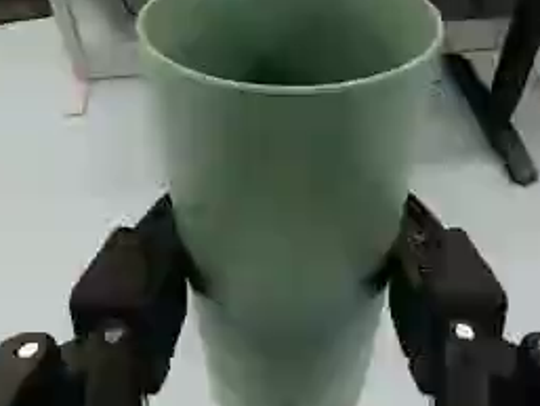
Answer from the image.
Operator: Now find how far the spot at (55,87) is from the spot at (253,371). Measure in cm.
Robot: 160.3 cm
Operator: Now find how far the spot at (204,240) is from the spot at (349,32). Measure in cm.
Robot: 7.4 cm
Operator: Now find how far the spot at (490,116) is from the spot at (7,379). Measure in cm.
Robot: 147.0 cm
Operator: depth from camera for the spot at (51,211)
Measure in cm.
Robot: 124.9 cm
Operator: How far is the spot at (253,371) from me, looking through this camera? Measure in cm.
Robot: 16.7 cm
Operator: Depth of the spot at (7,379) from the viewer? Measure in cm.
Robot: 12.2 cm
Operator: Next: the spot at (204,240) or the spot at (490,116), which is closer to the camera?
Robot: the spot at (204,240)
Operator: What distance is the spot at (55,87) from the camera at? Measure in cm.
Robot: 156.4 cm
